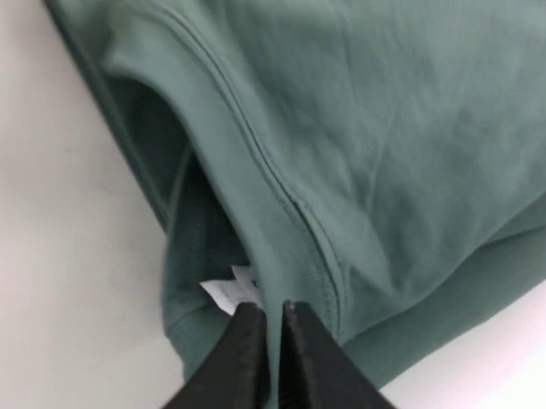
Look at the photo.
Estimate how far pixel 139,90 lies from the white label at pixel 231,292 in the physical scene. Give it in cm. Format: JSON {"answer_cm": 7.8}
How far into the scene is the white label at pixel 231,292, counting from the camera in cm? Format: JSON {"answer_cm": 18.0}
Along the viewing direction, how far away is pixel 402,235 in cm? Format: JSON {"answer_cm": 18.3}
In this photo, does pixel 420,360 lie less than 51 cm from the point the shot was taken from? Format: JSON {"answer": true}
Which one is closer to the lens, pixel 516,271 or pixel 375,305, in this image? Format: JSON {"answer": "pixel 375,305"}
What's the camera's distance to pixel 429,115 in cm? Format: JSON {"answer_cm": 18.8}
